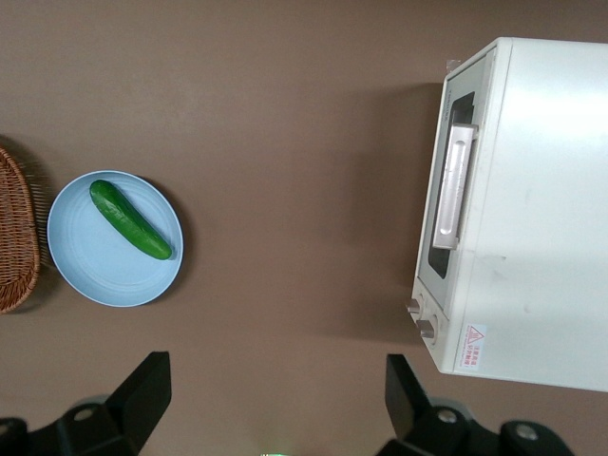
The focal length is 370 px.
30 centimetres — is point [389, 348] closer than that to the camera? Nope.
What's the z-distance of the door seen at [440, 258] from the camera? Answer in a sentence. It's about 45.1 centimetres away.
I want to know how far point [174, 431] is from the camera. Answer in a sentence. It's about 68.2 centimetres away.
From where this photo was taken, how far away is point [165, 161]? Answer in a sentence. That's 58.8 centimetres.
In this picture, how far from the camera is point [357, 180]? Answer in a sentence. Its depth is about 58.1 centimetres.
closest to cam between point [413, 156] and point [435, 438]? Answer in a sentence. I'd say point [435, 438].
Measure point [413, 156] to the door seen at [440, 258], straight line. Answer in a sentence. My estimate is 19.1 centimetres.
